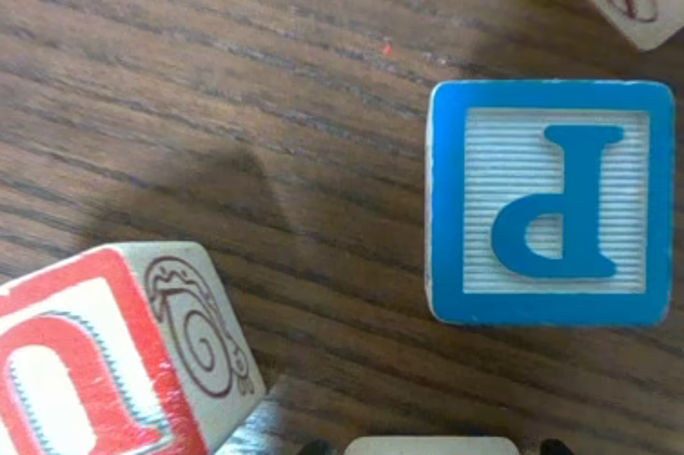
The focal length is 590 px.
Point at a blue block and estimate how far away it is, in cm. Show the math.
Position in the image: (552, 149)
Opposite edges: (429, 203), (672, 203)
Apparent span = 672 - 429 = 243 px
Actual span ≈ 3.0 cm
Distance = focal length × actual span / apparent span = 590 × 3.0 / 243 = 7.3 cm
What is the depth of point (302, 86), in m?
0.100
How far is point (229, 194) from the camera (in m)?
0.101
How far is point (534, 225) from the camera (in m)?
0.071
